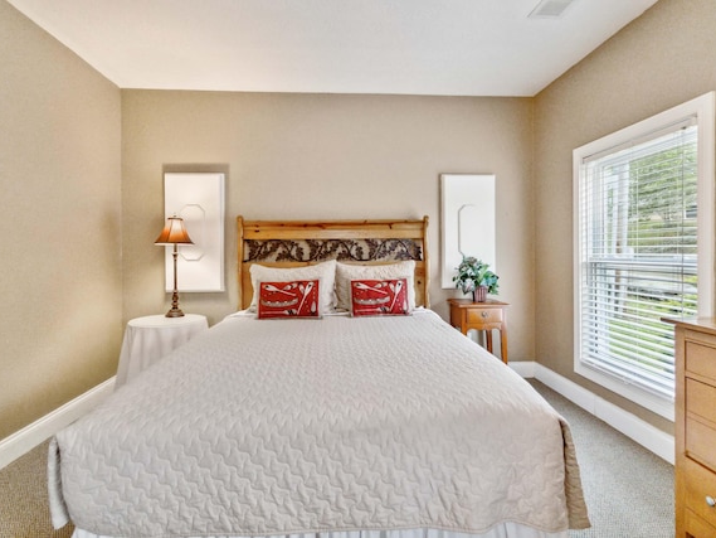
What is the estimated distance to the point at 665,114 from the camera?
2.13 m

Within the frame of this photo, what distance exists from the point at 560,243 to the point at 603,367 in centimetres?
103

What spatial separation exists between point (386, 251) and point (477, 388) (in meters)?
2.10

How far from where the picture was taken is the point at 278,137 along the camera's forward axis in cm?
339

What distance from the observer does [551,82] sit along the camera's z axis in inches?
128

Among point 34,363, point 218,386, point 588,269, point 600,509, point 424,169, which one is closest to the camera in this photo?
point 218,386

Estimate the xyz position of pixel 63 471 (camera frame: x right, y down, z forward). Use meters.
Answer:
(-0.92, 0.63, 1.17)

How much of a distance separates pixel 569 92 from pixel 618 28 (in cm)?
59

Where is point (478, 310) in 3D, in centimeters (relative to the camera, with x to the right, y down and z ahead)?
(99, 34, 315)

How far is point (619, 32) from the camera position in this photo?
8.12 ft

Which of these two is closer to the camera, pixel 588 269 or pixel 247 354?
pixel 247 354

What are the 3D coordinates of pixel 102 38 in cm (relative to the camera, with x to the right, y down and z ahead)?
(-171, -154, 251)

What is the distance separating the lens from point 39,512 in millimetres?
1732

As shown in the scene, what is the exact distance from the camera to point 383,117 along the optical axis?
136 inches

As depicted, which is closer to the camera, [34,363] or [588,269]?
[34,363]

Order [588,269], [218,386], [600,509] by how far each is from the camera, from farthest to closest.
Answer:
1. [588,269]
2. [600,509]
3. [218,386]

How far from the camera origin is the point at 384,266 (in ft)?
10.2

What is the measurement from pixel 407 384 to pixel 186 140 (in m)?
3.00

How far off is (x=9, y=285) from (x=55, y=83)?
1.38 meters

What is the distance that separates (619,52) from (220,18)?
8.29 feet

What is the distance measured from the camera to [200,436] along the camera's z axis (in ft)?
3.86

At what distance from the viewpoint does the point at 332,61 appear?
9.28 ft

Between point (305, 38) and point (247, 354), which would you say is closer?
point (247, 354)
